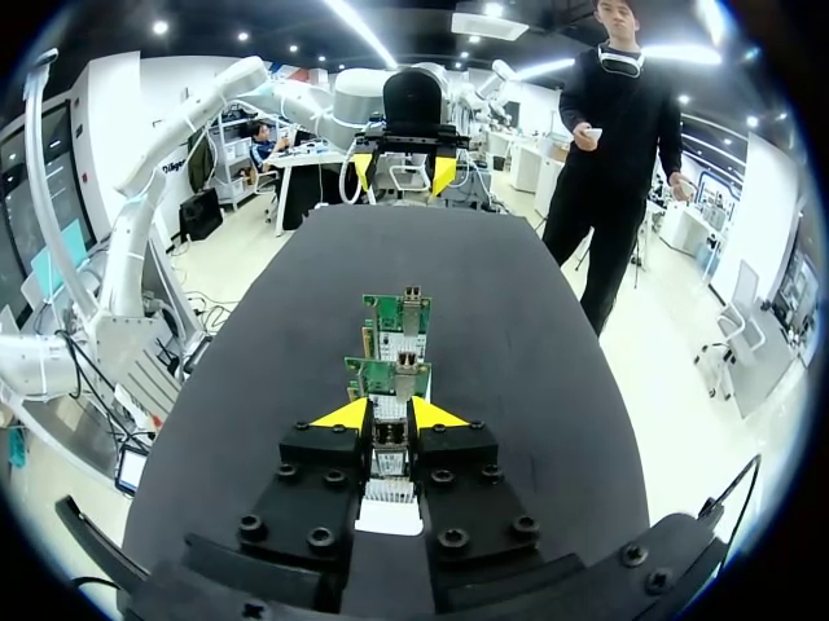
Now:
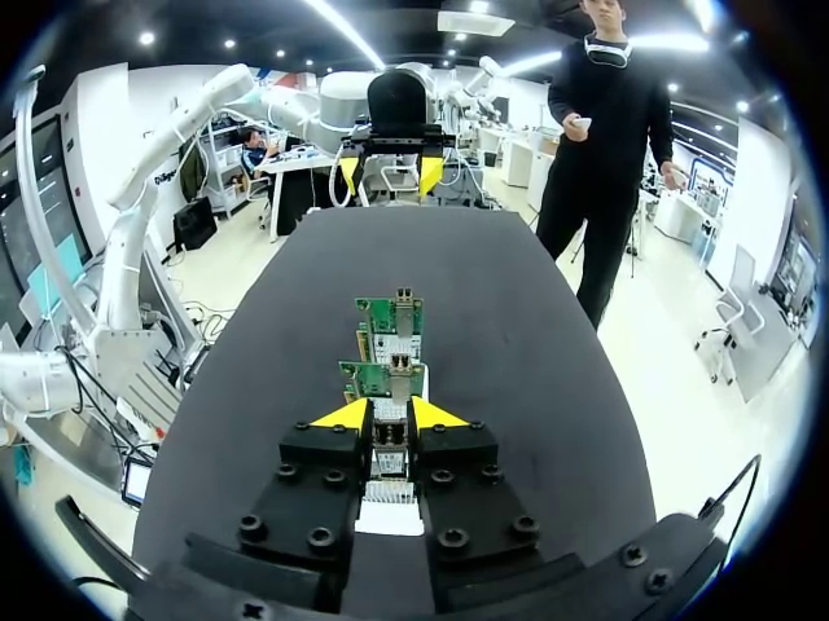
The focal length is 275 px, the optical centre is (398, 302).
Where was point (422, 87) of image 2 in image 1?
[438, 87]
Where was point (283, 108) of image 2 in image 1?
[295, 102]
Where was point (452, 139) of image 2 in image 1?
[466, 140]
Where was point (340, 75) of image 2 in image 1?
[354, 72]
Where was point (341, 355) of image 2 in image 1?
[346, 351]
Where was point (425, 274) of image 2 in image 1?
[431, 275]
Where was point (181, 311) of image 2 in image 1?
[184, 300]
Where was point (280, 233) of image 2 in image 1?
[286, 227]
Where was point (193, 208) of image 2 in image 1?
[200, 199]
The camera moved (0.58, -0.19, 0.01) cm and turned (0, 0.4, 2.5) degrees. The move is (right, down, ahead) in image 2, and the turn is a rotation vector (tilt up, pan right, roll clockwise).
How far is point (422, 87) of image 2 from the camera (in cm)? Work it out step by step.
In image 1: (438, 87)
Lens distortion: too large to triangulate
Estimated depth ≈ 23.4 cm
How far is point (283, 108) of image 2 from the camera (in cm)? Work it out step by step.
In image 1: (295, 102)
Lens distortion: too large to triangulate
Estimated depth ≈ 43.0 cm
